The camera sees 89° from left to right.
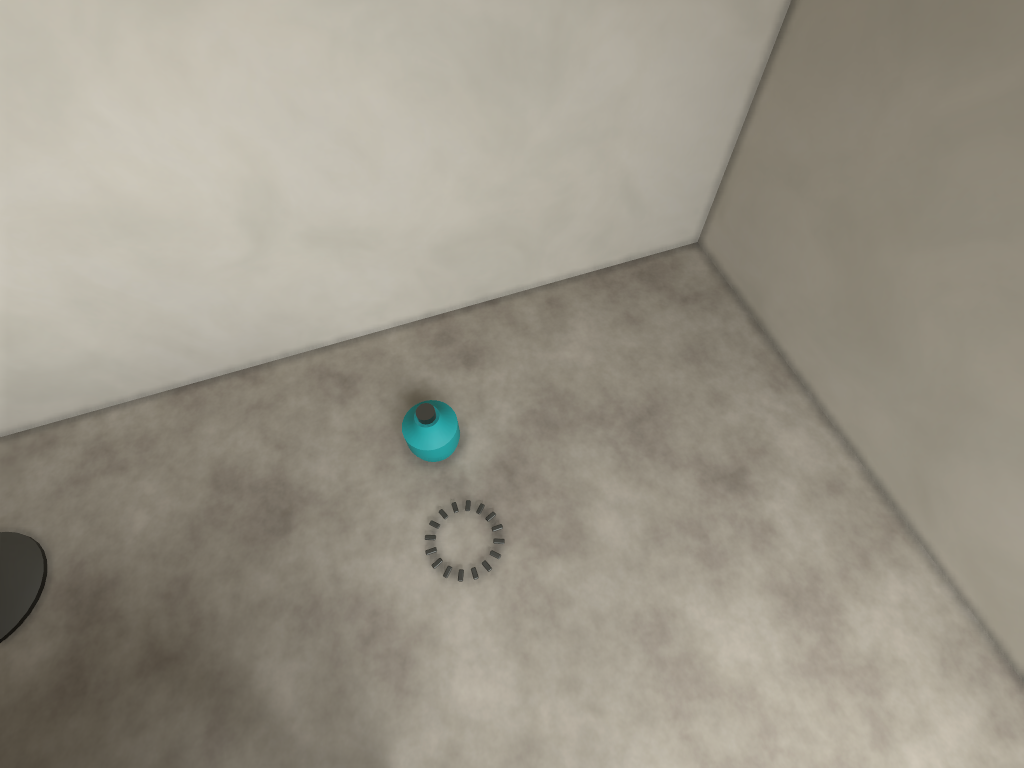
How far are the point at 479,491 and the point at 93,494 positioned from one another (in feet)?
4.13

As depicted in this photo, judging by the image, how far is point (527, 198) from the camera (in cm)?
172.6

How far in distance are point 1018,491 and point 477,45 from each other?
169.8cm

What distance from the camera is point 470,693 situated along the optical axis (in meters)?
1.40

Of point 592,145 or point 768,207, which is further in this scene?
point 768,207

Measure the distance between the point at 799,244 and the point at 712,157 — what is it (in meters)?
0.45

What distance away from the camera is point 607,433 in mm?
1785

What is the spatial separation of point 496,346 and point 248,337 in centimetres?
87.4

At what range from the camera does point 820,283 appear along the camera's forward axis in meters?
1.66

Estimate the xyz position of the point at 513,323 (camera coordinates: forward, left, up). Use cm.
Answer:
(203.1, -0.6, 23.5)

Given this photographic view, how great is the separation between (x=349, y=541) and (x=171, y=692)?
58.1 cm

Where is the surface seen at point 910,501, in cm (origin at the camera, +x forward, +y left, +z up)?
(157.2, -119.9, -35.3)

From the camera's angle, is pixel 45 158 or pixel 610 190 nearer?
pixel 45 158

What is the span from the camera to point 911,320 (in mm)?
1395

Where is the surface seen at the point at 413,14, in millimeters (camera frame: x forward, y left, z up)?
(1176, 222, 832)

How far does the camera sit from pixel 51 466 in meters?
1.76

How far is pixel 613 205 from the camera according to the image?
1.89m

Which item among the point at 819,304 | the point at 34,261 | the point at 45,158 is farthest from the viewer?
the point at 819,304

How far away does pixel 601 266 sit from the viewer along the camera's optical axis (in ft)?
7.07

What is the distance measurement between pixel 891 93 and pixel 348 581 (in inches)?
76.07

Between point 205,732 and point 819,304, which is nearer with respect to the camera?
point 205,732

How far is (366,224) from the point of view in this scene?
159.8cm

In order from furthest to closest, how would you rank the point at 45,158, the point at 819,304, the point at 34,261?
the point at 819,304, the point at 34,261, the point at 45,158
